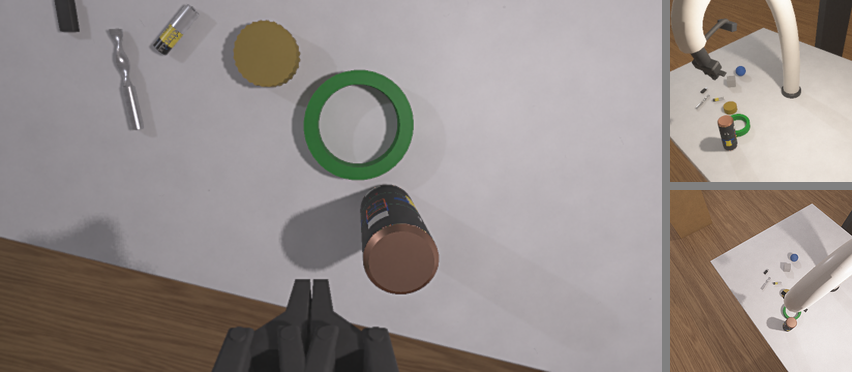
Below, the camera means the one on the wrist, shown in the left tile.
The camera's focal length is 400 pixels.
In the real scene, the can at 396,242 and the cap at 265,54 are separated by 20 cm, point to point.
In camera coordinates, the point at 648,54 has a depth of 36 cm.
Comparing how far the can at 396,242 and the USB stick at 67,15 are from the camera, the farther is the USB stick.
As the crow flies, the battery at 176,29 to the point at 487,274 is 39 cm.
